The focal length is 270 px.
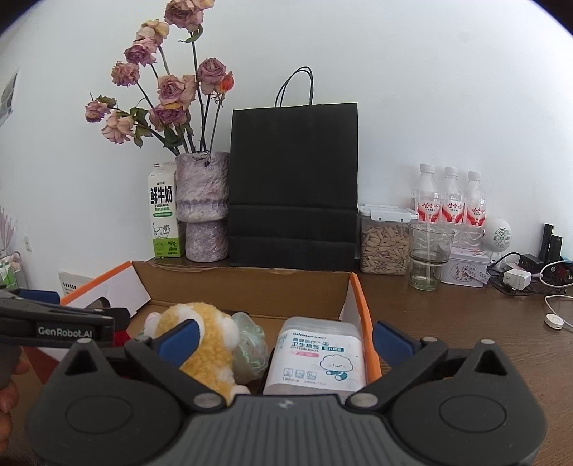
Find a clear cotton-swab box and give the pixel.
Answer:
[315, 355]

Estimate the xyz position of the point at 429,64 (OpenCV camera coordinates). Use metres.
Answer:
(0.333, -0.456, 0.434)

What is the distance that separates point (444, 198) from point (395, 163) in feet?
0.433

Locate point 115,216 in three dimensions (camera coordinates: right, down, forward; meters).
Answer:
(-0.566, -0.141, 0.740)

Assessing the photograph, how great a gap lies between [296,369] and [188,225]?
49.7cm

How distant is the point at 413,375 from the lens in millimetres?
65

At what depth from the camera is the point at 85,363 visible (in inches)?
2.56

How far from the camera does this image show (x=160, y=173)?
0.561 meters

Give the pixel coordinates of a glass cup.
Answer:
(428,251)

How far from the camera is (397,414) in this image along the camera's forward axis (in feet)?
0.158

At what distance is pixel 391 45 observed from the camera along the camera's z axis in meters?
0.438

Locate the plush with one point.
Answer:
(203, 340)

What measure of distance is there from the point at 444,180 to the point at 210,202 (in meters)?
0.511

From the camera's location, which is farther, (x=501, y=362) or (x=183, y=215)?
(x=183, y=215)

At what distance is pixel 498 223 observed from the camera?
0.463 meters

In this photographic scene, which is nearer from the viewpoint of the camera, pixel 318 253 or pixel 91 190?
pixel 318 253

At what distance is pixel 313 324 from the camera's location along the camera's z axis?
0.201m

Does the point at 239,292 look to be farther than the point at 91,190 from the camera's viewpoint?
No

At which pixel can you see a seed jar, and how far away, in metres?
(385,243), 0.486 metres

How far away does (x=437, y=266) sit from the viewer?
430mm

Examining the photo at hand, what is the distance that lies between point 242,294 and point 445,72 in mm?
658
